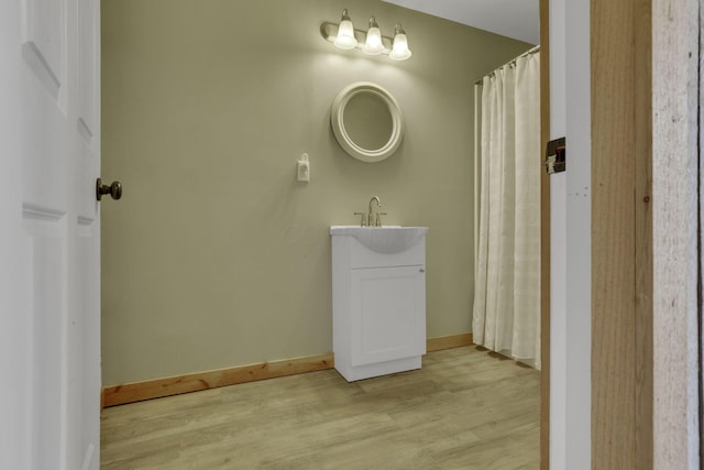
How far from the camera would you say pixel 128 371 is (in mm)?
1807

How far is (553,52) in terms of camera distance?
694 mm

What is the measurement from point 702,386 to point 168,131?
2.16 m

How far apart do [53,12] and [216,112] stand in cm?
146

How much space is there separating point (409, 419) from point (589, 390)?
1.20 m

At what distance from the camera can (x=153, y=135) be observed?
6.12 feet

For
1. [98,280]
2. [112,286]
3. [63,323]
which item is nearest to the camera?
[63,323]

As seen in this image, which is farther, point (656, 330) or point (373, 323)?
point (373, 323)

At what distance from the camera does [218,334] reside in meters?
1.99

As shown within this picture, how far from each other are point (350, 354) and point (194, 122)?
5.13ft

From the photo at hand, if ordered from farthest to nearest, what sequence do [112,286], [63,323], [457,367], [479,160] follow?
[479,160] > [457,367] > [112,286] > [63,323]

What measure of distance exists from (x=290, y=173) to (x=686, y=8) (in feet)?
6.41

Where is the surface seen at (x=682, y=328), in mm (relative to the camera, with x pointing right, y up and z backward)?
(313, -89, -333)

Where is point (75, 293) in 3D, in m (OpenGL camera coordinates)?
(-0.58, -0.12, -0.74)

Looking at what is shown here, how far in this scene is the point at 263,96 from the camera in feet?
6.84

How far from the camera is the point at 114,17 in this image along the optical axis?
178cm

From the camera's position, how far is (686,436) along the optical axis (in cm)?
33

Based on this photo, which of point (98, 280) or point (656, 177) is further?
point (98, 280)

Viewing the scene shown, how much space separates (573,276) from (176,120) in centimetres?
200

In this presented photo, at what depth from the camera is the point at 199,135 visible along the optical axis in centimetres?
196

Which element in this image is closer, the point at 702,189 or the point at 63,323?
the point at 702,189

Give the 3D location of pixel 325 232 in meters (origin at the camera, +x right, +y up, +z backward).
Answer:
(-0.17, 0.01, -2.24)

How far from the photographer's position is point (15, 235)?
416 mm
